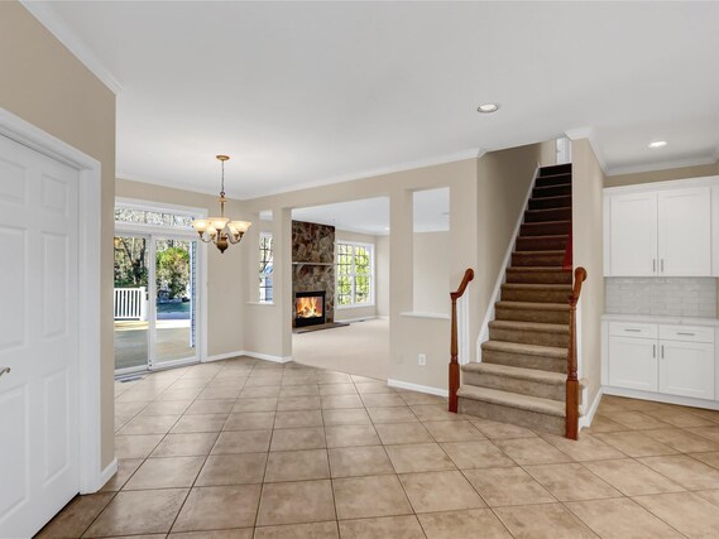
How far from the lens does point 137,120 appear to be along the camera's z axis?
339cm

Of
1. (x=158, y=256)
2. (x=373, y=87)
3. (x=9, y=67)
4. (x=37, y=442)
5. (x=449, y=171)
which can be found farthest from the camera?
(x=158, y=256)

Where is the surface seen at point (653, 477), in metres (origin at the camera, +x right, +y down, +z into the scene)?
(1.99, 1.41, 2.73)

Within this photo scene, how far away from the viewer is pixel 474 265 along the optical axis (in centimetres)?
428

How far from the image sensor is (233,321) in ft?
21.1

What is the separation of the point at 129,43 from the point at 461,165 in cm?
318

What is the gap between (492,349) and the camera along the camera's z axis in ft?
13.9

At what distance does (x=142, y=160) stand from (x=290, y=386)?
3.13 meters

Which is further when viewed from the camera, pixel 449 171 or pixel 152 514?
pixel 449 171

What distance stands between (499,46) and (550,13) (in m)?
0.33

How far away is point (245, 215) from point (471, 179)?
12.4 ft

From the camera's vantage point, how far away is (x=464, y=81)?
8.94 feet

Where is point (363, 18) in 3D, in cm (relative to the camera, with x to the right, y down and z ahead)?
(2, -128, 205)

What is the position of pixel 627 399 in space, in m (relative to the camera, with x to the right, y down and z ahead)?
(2.94, 1.43, 4.45)

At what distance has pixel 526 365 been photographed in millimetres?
4052

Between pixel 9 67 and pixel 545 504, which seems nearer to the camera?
pixel 9 67

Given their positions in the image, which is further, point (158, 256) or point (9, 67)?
point (158, 256)

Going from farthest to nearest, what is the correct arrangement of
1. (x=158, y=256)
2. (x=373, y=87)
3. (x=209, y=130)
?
(x=158, y=256) → (x=209, y=130) → (x=373, y=87)

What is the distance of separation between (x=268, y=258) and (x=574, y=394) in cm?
728

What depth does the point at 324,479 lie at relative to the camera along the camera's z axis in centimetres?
270

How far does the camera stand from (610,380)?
15.0ft

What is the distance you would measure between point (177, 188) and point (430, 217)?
5610 mm

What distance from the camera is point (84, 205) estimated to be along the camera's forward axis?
2.44 m
